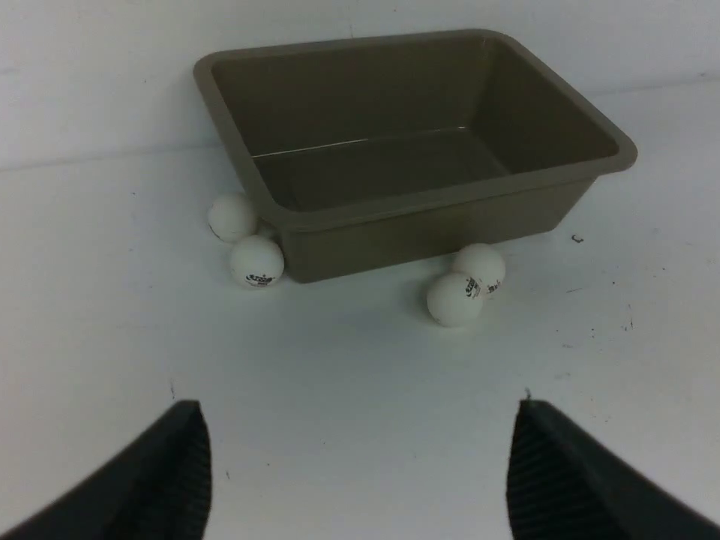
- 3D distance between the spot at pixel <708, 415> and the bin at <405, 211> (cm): 25
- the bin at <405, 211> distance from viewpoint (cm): 45
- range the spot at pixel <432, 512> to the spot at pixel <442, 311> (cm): 14
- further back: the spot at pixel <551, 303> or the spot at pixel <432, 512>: spot at pixel <551, 303>
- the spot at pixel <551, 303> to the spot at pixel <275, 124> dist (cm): 28
